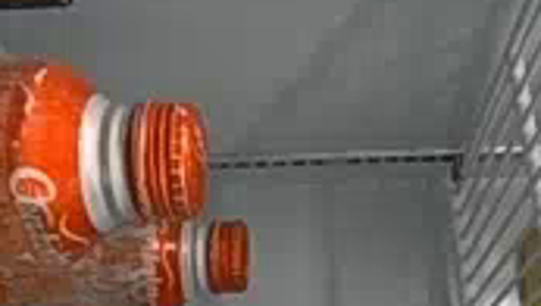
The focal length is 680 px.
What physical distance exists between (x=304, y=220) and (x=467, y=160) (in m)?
0.132

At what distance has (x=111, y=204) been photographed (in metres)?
0.205

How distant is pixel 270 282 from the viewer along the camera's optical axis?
0.509 m

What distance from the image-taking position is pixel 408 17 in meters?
0.366

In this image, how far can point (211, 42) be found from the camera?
1.265ft

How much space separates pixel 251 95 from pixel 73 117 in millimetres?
239

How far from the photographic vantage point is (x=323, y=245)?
0.518 metres

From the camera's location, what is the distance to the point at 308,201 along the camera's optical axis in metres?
0.534

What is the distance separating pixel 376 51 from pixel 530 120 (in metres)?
0.097

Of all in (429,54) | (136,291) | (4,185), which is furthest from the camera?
(429,54)

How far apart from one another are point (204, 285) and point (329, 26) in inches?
6.06

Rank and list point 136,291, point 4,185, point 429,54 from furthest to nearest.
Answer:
point 429,54
point 136,291
point 4,185

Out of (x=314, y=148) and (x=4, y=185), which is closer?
(x=4, y=185)

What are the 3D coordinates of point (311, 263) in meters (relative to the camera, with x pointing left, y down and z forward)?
(-0.032, 0.085, 0.513)

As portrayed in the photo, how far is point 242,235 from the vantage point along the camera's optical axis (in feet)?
1.125

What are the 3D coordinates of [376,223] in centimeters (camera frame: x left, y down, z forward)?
(-8.3, 5.5, 52.3)

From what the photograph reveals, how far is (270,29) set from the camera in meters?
0.376

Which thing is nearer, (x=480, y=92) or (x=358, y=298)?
(x=480, y=92)

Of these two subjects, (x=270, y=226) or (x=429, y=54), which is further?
(x=270, y=226)

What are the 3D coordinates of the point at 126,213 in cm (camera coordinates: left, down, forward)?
(4.3, 1.9, 20.9)

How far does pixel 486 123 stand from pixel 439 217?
0.109 metres

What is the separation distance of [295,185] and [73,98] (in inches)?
13.61

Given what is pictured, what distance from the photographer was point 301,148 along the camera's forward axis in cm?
49.7
